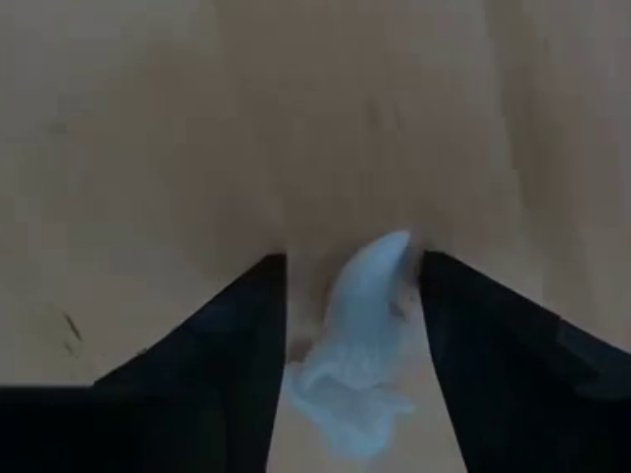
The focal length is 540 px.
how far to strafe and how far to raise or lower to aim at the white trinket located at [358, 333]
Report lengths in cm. left: 0.1, then down: 0.9
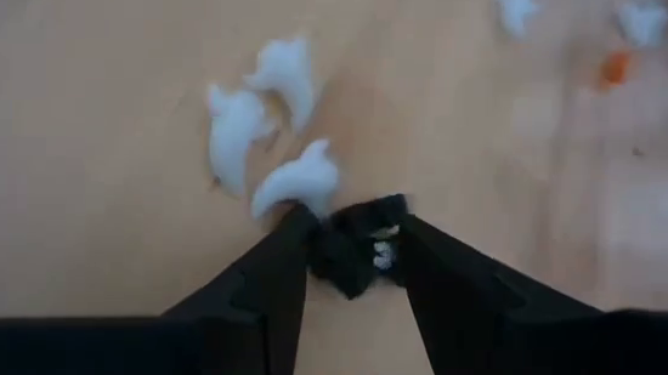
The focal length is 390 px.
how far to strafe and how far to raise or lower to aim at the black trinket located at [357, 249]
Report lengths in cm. right: 0.2, then down: 1.5
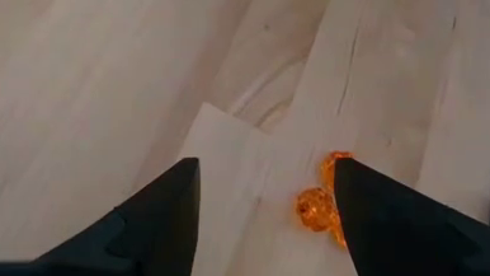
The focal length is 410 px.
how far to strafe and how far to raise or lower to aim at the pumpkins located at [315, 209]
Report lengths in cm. right: 3.3, then down: 7.1
